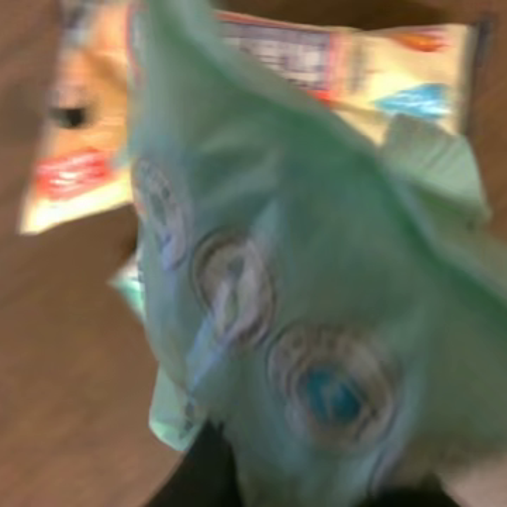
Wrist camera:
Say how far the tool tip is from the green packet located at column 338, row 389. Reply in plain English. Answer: About 2.6 cm straight-line.
